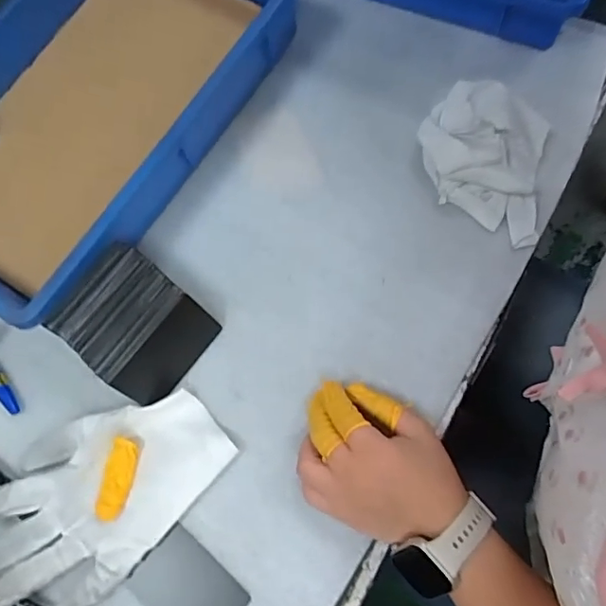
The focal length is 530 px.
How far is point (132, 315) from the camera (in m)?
0.387
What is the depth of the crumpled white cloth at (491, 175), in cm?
43.9
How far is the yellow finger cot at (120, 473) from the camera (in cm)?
39.1
